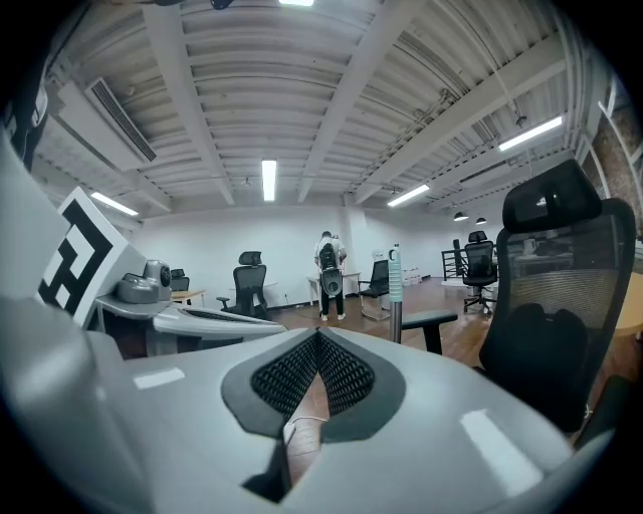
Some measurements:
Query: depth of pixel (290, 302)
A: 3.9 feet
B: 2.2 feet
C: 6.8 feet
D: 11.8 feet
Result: D
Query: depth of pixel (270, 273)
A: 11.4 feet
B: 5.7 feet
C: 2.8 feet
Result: A
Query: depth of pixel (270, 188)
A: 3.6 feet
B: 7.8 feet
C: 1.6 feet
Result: B
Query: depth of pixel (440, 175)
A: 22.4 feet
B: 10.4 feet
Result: B
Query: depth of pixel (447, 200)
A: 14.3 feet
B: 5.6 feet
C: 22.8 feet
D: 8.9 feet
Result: A
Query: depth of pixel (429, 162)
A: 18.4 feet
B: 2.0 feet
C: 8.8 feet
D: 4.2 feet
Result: C
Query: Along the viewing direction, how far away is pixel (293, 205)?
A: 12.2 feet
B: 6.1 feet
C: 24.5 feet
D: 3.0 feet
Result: A
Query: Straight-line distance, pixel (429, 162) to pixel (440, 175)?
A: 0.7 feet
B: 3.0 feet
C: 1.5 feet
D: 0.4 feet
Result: B
